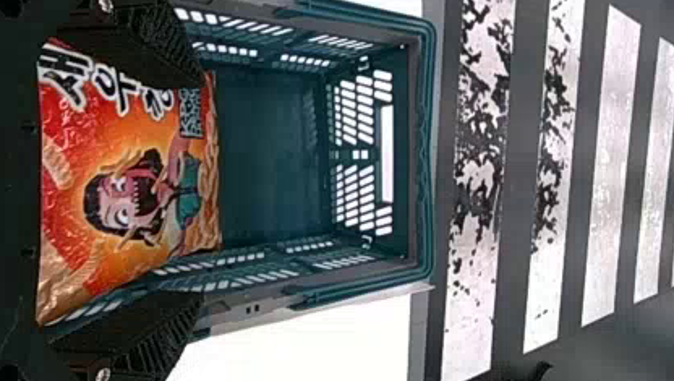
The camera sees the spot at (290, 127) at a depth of 0.39 m.
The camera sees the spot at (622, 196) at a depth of 2.74 m.
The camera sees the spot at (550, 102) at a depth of 2.07 m.
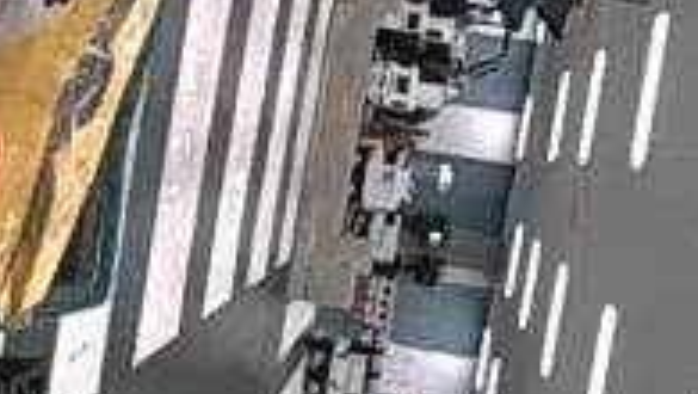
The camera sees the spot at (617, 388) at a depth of 5.89 m.
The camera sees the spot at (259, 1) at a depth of 4.15 m.
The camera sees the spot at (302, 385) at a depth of 9.00 m.
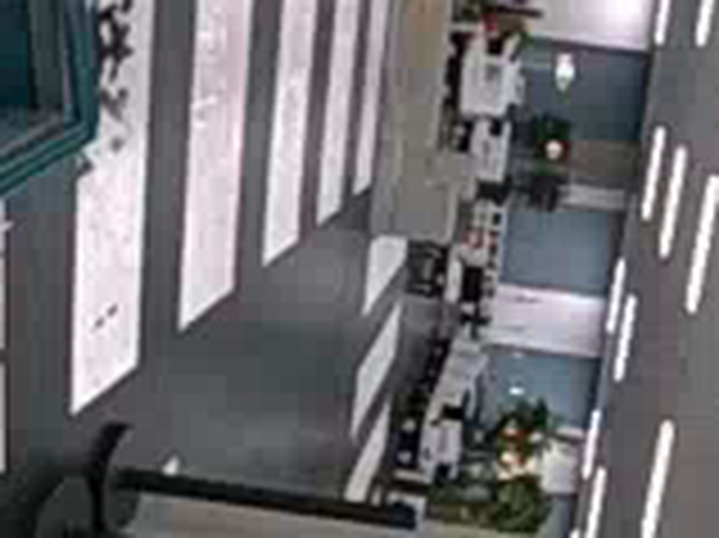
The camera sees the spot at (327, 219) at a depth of 5.34 m.
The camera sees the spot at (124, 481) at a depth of 2.91 m.
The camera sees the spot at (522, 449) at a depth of 11.13 m.
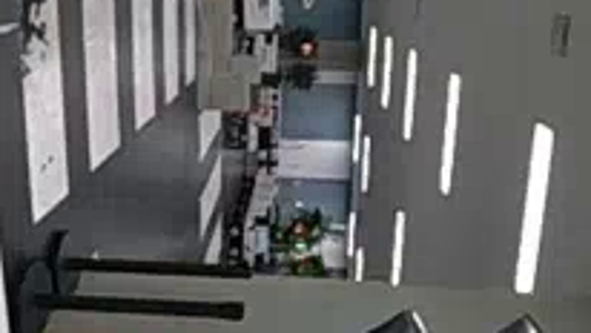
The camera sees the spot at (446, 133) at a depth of 6.75 m.
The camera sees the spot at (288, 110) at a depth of 12.23 m.
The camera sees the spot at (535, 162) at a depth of 4.34 m.
